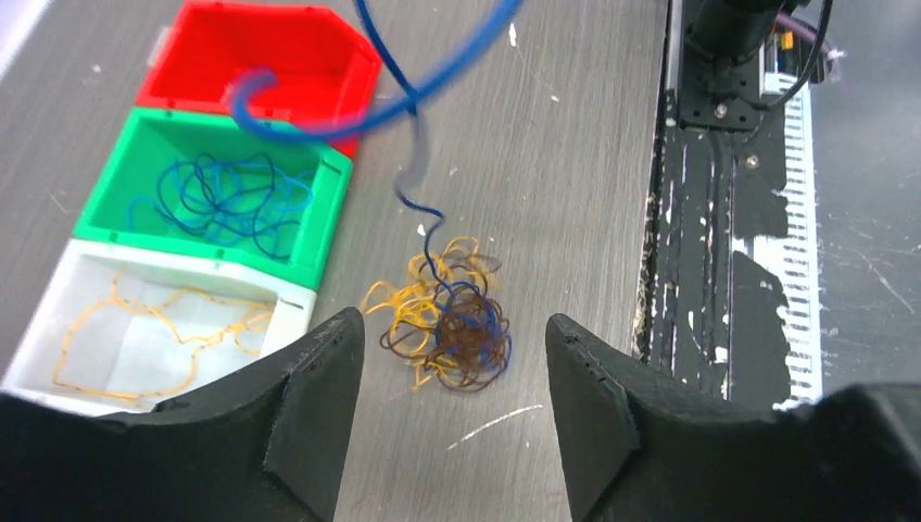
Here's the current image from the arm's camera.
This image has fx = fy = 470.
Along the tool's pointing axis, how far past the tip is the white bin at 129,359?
4.4 in
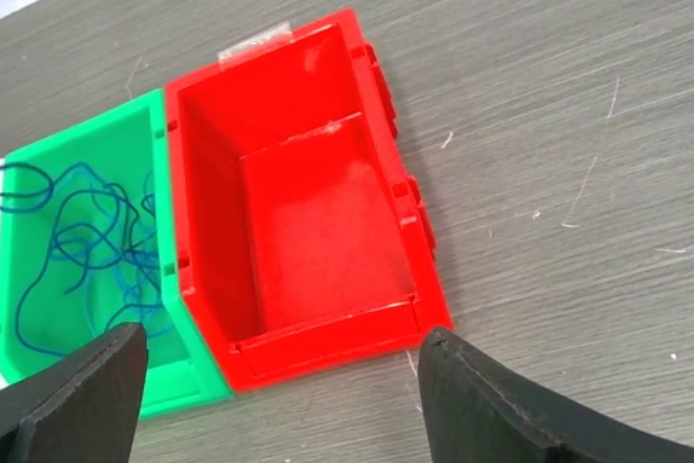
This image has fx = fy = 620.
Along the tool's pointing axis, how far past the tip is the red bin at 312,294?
5.5 in
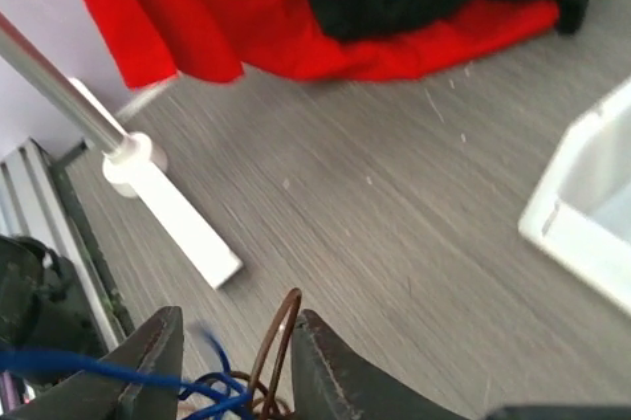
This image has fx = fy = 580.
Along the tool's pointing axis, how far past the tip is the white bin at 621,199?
6.3 in
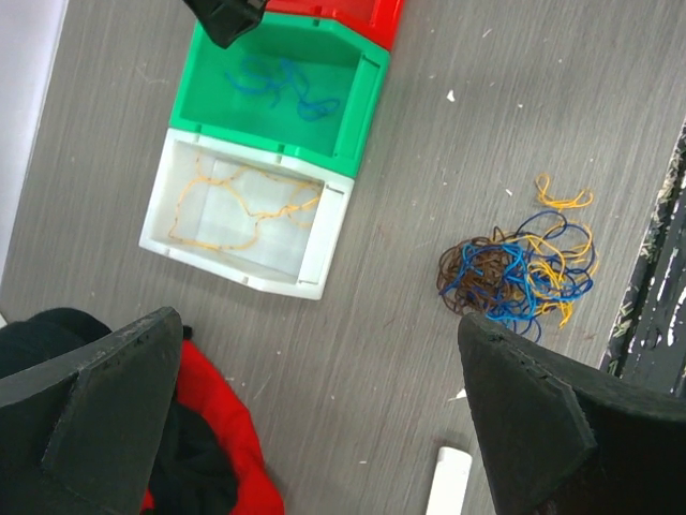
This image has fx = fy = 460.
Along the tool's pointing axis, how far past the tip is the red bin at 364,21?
14.0 in
